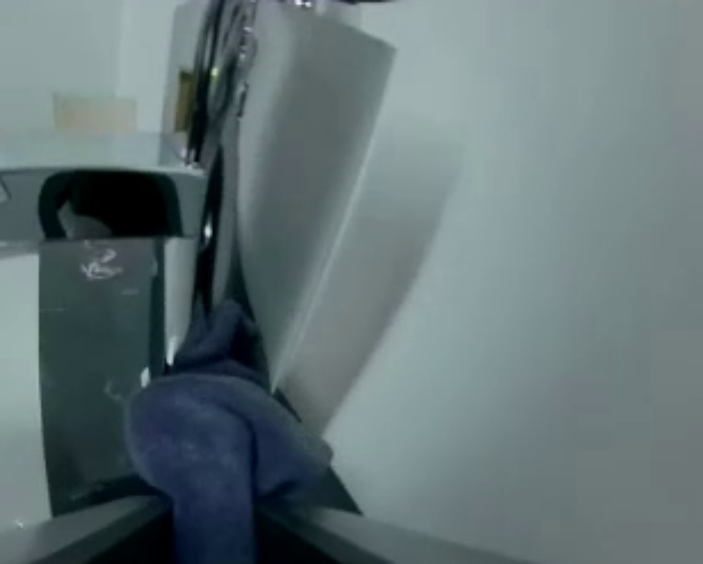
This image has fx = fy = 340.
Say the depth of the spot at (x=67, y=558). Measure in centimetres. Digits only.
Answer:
3.8
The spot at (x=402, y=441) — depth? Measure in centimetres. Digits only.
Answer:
12.8
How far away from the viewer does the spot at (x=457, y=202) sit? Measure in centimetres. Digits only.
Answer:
12.0
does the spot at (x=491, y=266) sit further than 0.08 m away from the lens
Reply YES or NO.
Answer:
YES
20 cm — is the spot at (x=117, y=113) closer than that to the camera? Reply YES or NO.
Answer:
NO
